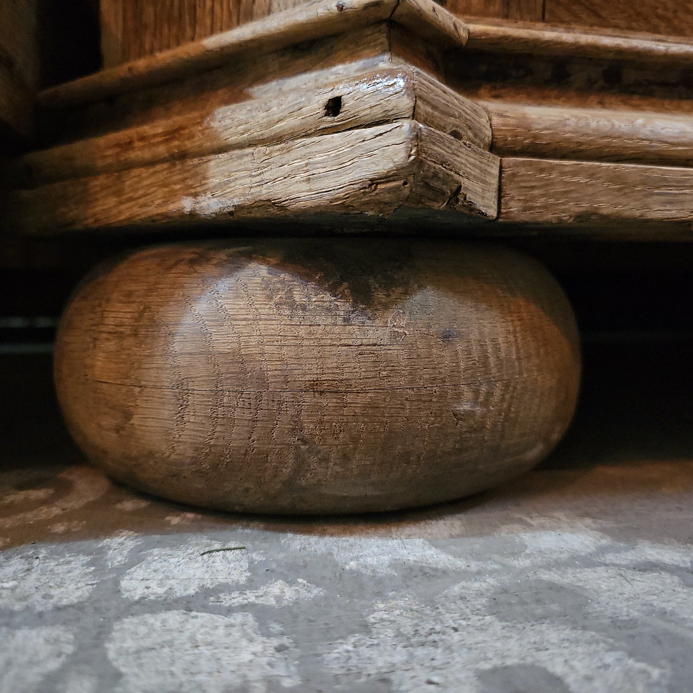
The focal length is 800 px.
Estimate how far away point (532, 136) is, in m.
0.260
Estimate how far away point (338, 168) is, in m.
0.233
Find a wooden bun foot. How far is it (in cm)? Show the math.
Location: (317, 371)
Endpoints: (55, 375), (575, 367)
Size in the image = sqrt((575 - 55)^2 + (375 - 367)^2) = 520 px
Actual size: about 17.0 cm
Distance from the camera = focal length * actual size / size in the image = 800 * 17.0 / 520 = 26.2 cm
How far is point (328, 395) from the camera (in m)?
0.252
